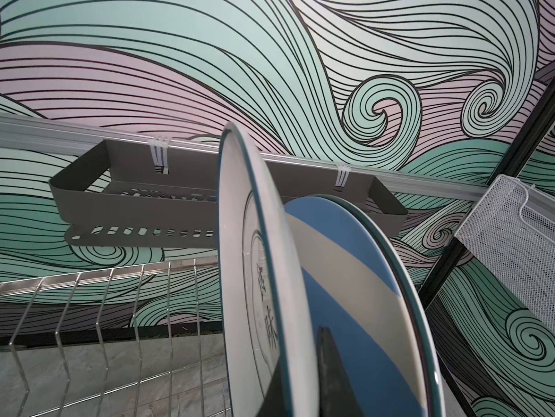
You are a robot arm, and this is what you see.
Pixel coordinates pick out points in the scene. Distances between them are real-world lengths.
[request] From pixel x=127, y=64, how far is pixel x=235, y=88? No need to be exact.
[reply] About 0.13 meters.
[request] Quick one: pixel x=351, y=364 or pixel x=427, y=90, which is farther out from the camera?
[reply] Pixel x=427, y=90.
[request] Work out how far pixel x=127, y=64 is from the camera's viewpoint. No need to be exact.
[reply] About 0.32 meters.
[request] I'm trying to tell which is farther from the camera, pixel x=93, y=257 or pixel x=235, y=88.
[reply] Pixel x=93, y=257.
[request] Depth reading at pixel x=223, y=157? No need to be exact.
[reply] About 0.17 meters.
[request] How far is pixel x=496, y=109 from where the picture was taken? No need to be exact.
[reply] About 0.39 meters.
